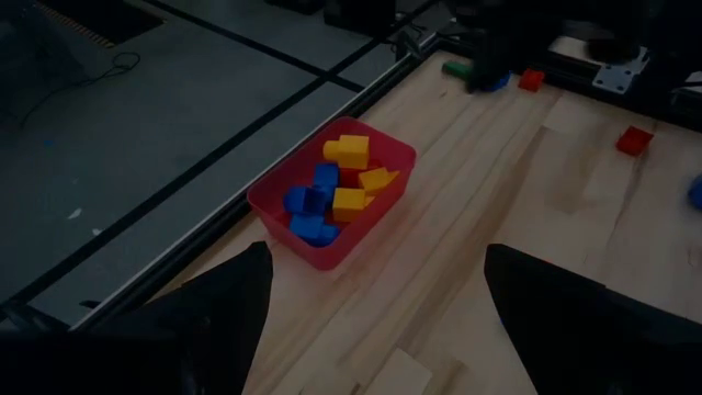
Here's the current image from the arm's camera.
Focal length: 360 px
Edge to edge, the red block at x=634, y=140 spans 3 cm.
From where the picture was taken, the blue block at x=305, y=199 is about 42 cm away.
